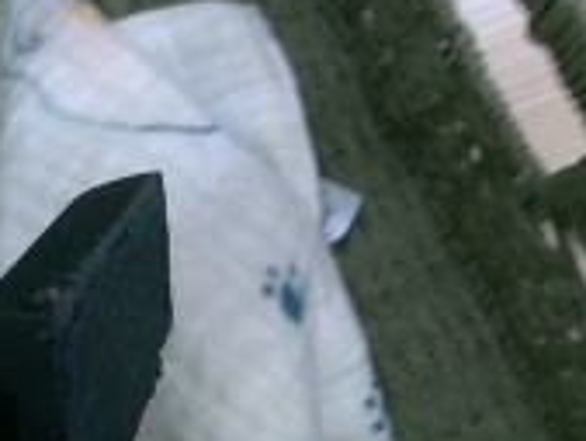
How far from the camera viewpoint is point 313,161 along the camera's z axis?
223 mm

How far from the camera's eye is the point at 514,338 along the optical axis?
9.26 inches

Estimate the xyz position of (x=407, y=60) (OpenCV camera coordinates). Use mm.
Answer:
(34, -47, 218)

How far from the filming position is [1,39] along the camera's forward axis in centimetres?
18.8

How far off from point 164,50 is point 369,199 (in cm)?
8.2

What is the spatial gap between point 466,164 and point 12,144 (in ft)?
0.396

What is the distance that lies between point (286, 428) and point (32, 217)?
0.073 meters

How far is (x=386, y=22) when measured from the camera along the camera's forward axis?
0.221 m

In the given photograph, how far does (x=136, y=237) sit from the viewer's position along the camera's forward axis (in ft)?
0.293

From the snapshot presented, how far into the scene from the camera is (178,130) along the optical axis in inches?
7.16

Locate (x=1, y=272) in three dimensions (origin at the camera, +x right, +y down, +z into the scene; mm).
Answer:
(-65, 11, 172)

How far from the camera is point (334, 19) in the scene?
25.2 cm

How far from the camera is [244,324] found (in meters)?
0.163

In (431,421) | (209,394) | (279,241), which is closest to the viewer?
(209,394)

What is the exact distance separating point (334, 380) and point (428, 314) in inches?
2.20

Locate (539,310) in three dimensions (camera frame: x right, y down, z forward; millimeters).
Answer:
(70, 26, 212)

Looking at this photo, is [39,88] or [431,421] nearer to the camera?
[39,88]

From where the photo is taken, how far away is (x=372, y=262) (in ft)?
0.793

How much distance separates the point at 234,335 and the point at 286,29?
0.127 m

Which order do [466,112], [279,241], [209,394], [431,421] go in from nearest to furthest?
[209,394] < [279,241] < [466,112] < [431,421]

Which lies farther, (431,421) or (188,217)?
(431,421)

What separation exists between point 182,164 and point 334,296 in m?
0.053
